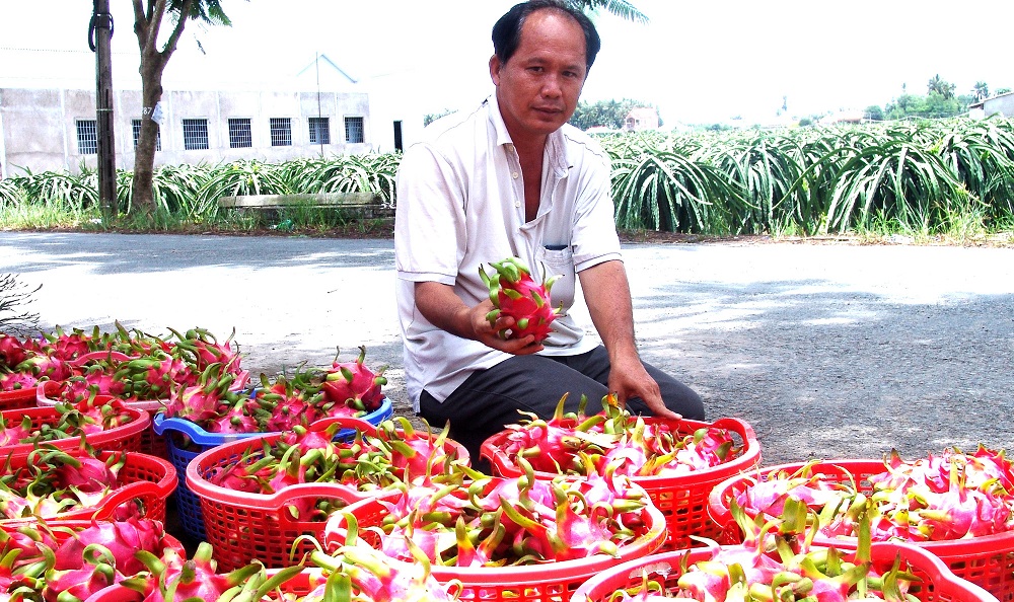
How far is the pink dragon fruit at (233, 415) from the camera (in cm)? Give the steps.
Edges: (208, 429), (257, 428)
Actual size ≈ 14.4 cm
Size in pixels = √((257 − 208)² + (429 − 428)²) = 49 px
Focal length ≈ 970 px
Depth = focal length × actual size ÷ size in pixels = 970 × 14.4 ÷ 49 = 285.1 cm
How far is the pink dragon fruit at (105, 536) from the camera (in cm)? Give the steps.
Edges: (58, 546), (160, 552)
Actual size ≈ 18.7 cm
Size in pixels = √((160 − 58)² + (552 − 546)²) = 102 px
Depth = focal length × actual size ÷ size in pixels = 970 × 18.7 ÷ 102 = 177.8 cm
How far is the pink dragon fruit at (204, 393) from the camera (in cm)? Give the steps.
Edges: (168, 416), (236, 376)
Actual size ≈ 23.2 cm
Size in pixels = √((236 − 168)² + (416 − 376)²) = 79 px
Depth = focal length × actual size ÷ size in pixels = 970 × 23.2 ÷ 79 = 284.9 cm
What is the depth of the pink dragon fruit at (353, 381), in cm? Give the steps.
Edges: (360, 346), (359, 415)
Actual size ≈ 20.8 cm
Size in pixels = √((360 − 359)² + (415 − 346)²) = 69 px
Depth = focal length × actual size ÷ size in pixels = 970 × 20.8 ÷ 69 = 292.4 cm
